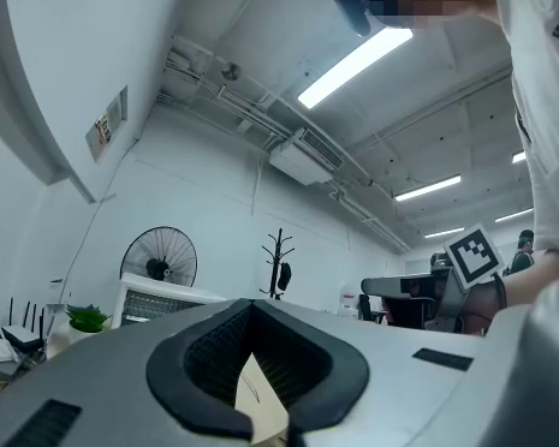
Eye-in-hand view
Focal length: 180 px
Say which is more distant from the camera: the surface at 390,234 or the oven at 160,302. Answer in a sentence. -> As for the surface at 390,234 and the oven at 160,302, the farther away is the surface at 390,234.
